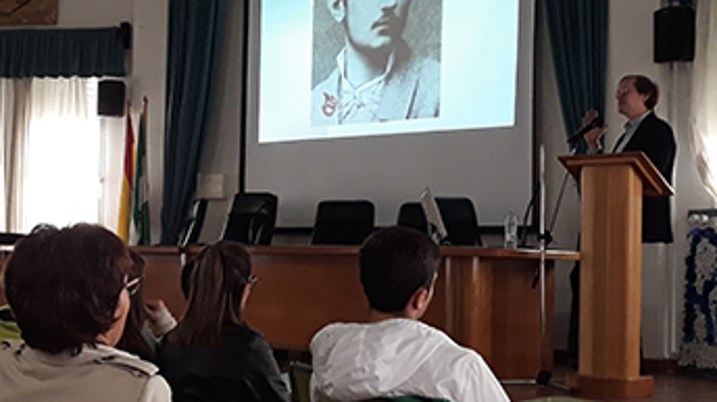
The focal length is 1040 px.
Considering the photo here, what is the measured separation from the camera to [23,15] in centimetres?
992

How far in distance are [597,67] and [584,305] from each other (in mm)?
2700

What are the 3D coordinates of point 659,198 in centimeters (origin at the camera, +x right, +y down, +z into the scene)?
(159, -1, 568)

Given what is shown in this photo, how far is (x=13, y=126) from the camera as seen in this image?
382 inches

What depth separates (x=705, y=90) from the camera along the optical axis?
692 centimetres

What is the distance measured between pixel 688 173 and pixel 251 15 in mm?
4053

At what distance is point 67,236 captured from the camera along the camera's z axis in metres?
1.76

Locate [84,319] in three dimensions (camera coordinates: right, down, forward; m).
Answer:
(-0.45, 0.20, 1.70)

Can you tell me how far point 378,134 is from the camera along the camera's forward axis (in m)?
8.29

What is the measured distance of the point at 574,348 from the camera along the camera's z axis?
6.94 metres

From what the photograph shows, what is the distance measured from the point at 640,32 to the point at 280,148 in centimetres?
316

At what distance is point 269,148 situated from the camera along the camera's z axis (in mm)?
8968

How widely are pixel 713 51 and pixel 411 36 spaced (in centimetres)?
224

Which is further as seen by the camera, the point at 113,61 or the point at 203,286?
the point at 113,61

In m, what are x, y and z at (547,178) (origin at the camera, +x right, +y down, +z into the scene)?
(1.33, -0.16, 7.53)

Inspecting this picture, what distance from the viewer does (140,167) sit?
9.29 meters

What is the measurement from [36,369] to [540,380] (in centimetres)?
414

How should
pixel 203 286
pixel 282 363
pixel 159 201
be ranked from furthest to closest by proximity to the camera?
1. pixel 159 201
2. pixel 282 363
3. pixel 203 286

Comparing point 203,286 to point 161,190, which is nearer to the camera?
point 203,286

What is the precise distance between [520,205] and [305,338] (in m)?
2.06

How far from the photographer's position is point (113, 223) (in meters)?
9.51

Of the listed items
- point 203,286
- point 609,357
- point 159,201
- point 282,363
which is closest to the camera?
point 203,286

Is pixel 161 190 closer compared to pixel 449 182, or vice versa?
pixel 449 182
